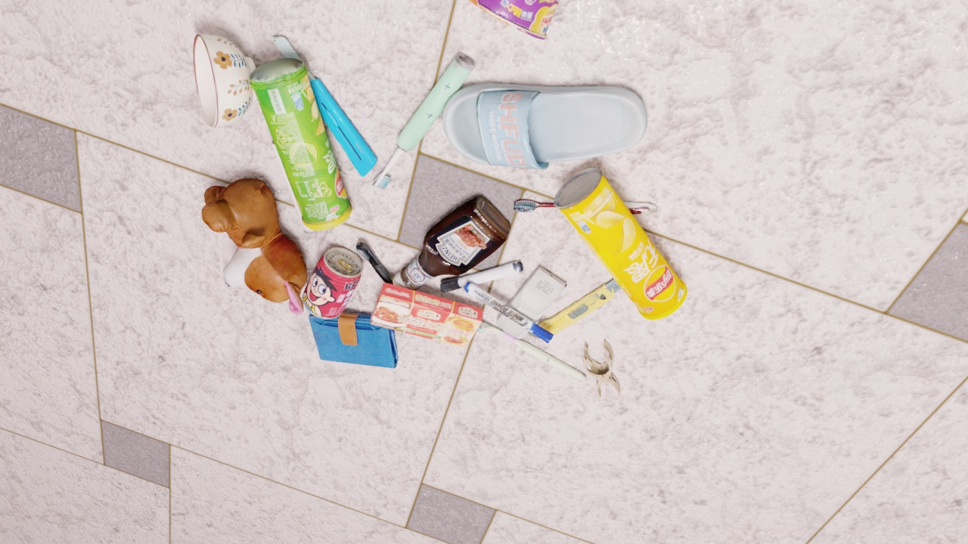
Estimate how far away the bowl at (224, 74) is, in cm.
87.5
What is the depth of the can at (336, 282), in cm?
103.1
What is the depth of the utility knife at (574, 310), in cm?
99.7
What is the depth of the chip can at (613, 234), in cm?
88.4
